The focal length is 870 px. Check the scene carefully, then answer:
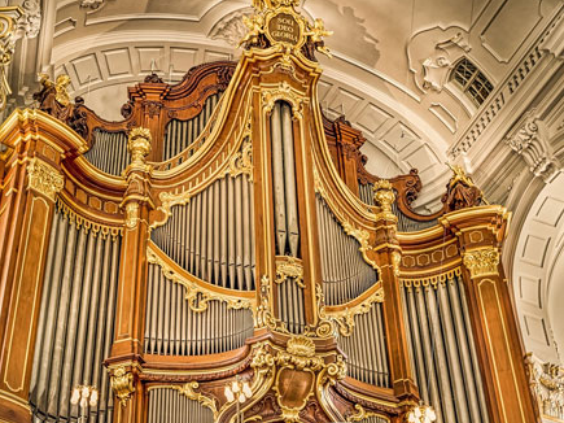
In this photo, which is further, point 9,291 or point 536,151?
point 536,151

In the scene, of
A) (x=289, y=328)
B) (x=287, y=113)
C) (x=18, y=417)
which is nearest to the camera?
(x=18, y=417)

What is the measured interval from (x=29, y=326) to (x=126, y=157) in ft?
13.2

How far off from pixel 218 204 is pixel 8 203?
9.16 feet

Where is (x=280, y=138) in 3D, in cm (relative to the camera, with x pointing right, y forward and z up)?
(-2, 1234, 104)

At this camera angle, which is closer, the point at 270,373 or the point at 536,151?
the point at 270,373

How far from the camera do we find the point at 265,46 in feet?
43.8

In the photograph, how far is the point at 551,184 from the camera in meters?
14.0

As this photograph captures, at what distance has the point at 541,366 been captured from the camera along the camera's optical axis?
45.4 feet

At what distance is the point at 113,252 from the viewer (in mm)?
11041

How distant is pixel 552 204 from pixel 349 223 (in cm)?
394

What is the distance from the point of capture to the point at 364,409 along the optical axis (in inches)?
419

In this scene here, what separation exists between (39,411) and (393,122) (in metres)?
9.46

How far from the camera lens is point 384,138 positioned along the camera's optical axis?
54.0 feet

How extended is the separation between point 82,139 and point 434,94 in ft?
23.0

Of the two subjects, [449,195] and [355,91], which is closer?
[449,195]

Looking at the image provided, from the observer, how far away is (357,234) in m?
12.6

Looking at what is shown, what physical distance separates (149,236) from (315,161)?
2865mm

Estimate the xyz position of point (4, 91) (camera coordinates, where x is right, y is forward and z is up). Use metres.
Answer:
(-2.74, 8.62, 1.18)

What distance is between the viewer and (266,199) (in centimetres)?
1152

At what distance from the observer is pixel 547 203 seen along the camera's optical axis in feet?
46.8

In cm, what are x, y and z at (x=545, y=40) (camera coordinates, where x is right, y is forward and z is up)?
(401, 1327, 260)

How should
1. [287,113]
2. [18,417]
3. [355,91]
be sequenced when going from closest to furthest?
1. [18,417]
2. [287,113]
3. [355,91]
